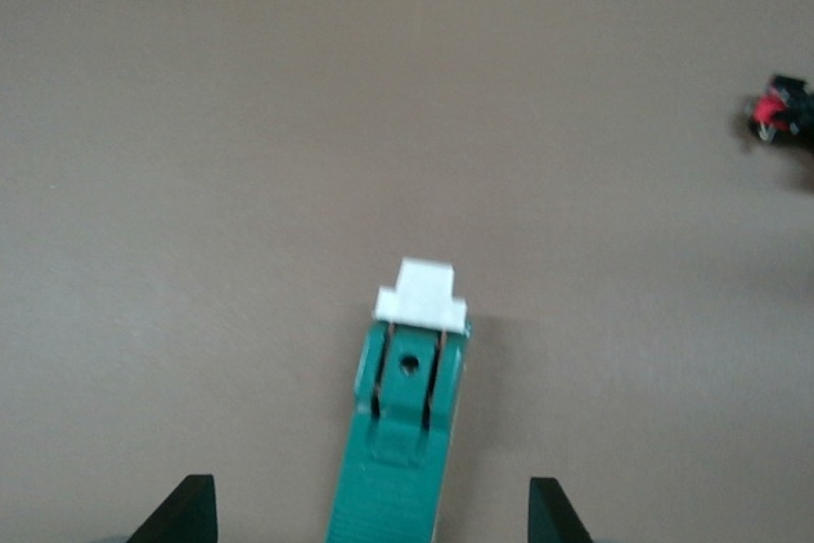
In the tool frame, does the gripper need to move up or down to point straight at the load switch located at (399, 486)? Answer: You'd move down.
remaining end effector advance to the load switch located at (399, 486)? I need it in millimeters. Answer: 61 mm from the fingertips.
